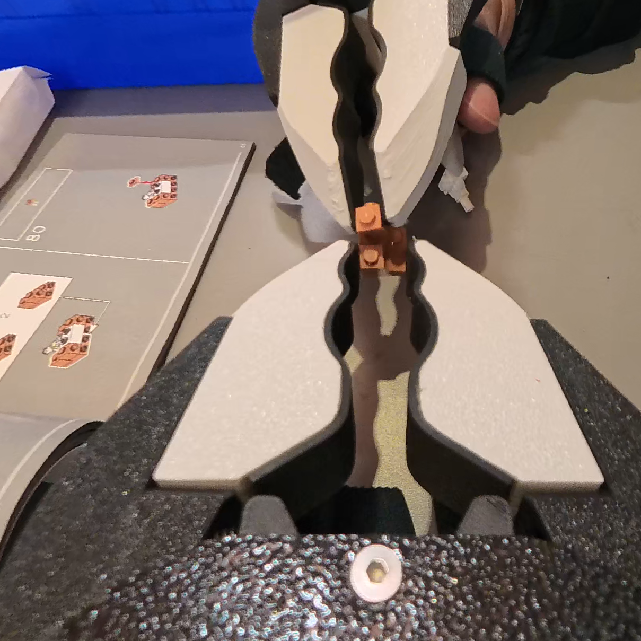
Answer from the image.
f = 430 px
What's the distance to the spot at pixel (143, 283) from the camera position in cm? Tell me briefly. 22.3 centimetres from the camera.
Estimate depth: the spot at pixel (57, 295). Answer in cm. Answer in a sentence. It's roughly 22.7 centimetres from the lens.
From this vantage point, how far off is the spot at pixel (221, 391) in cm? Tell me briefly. Approximately 8.2 centimetres.
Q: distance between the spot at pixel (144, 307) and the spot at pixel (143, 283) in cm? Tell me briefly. Around 1.4 centimetres, point to point.
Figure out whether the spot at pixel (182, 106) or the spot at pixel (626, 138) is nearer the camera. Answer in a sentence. The spot at pixel (626, 138) is in front.
